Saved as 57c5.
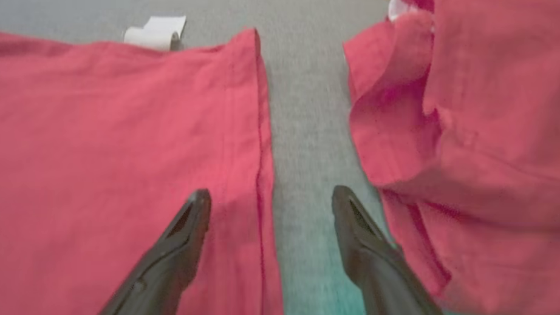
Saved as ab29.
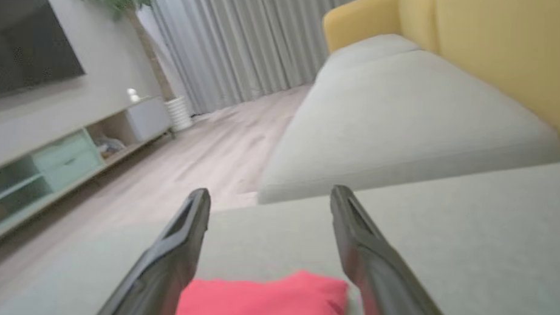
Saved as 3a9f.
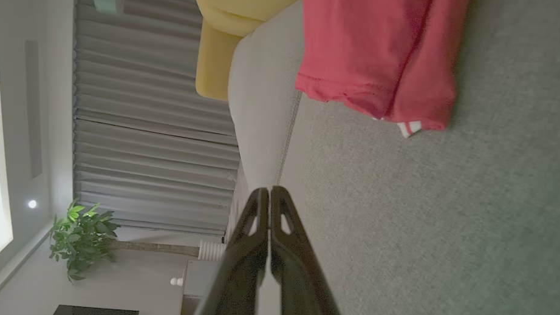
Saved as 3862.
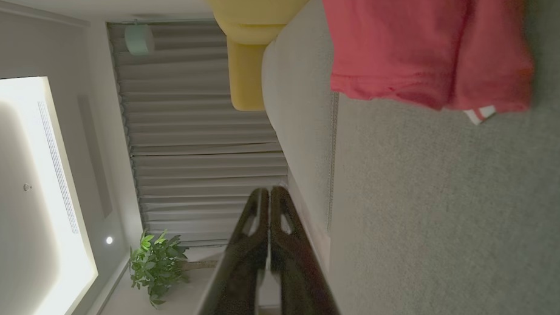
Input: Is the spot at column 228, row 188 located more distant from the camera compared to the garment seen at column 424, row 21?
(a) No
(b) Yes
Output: b
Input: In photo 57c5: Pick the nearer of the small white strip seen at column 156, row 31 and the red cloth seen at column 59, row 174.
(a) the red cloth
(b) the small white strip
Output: a
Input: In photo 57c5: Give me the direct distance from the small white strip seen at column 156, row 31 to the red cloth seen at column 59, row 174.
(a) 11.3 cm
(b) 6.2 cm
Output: a
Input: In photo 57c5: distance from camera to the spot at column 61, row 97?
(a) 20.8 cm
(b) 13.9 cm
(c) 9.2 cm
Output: b
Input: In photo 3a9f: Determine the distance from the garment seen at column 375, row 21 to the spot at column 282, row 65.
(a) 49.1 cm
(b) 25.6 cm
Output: a
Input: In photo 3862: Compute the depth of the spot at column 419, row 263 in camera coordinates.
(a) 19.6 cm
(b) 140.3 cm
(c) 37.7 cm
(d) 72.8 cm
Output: a
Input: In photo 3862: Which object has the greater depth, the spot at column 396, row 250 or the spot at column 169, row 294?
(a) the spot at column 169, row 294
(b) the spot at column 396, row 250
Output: a
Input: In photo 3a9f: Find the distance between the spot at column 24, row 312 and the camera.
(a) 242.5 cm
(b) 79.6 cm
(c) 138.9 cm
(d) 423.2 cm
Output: a
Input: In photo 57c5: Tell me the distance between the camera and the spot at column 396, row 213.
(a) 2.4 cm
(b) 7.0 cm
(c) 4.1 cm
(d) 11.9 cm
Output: d
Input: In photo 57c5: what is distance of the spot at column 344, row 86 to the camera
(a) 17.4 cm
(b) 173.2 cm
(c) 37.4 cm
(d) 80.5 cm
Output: a
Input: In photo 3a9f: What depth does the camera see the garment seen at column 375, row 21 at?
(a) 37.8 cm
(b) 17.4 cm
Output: b
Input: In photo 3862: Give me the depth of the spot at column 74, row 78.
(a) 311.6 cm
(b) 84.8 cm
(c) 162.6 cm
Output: a
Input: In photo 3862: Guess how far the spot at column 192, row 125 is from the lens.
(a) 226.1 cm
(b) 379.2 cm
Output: b
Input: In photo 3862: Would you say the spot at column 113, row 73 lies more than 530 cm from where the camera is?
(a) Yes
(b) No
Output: b
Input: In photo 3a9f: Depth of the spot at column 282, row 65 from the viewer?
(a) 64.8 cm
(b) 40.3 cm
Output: a
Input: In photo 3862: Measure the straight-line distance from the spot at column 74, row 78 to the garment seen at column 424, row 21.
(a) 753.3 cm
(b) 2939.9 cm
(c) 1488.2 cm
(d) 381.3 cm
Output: d
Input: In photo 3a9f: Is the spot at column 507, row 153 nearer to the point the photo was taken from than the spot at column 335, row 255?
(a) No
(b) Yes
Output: b
